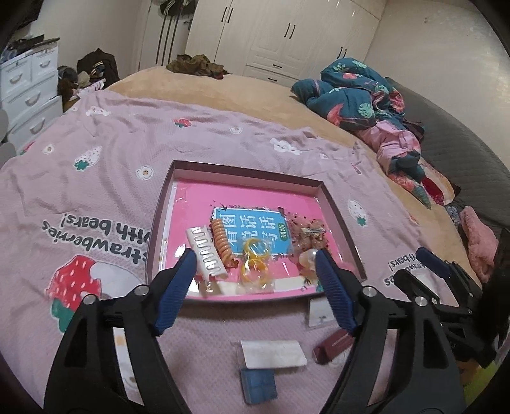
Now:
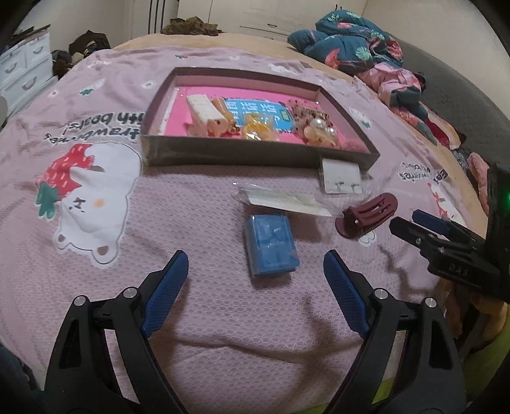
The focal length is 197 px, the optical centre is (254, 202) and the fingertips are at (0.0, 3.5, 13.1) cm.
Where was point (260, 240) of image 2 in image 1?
[251, 386]
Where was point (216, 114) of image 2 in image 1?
[216, 263]
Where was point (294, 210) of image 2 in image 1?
[278, 366]
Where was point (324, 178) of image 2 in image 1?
[309, 316]
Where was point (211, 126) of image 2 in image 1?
[211, 279]
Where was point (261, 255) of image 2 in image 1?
[252, 395]
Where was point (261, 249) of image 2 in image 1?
[252, 391]
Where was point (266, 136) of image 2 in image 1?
[263, 275]
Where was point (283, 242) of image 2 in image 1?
[268, 386]
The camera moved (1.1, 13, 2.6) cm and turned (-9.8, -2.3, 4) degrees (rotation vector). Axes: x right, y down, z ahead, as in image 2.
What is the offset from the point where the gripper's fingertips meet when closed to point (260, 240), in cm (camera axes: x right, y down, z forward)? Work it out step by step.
In image 1: (251, 386)
Lens distortion: too large to triangulate
Estimated depth ≈ 12.9 cm
Right of the camera = (x − centre x) × depth / focal length = (260 − 254) × 12.9 / 197 = 0.4 cm
Down from the camera = (y − centre y) × depth / focal length = (240 − 202) × 12.9 / 197 = 2.5 cm
From the fingertips = (right, down, depth) − fingertips = (0.4, 2.5, 12.9) − (0.0, 3.5, 13.1) = (0.4, -1.0, -0.2) cm
Is that point where the fingertips would close? yes
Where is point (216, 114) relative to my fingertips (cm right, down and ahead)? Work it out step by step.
In image 1: (216, 263)
Lens distortion: too large to triangulate
Estimated depth ≈ 19.1 cm
Right of the camera ≈ -4.1 cm
Down from the camera ≈ -9.4 cm
From the fingertips = (right, down, depth) − fingertips = (-4.1, -9.4, 19.1) − (0.0, 3.5, 13.1) = (-4.1, -12.9, 6.0) cm
Is that point where the fingertips would close? no
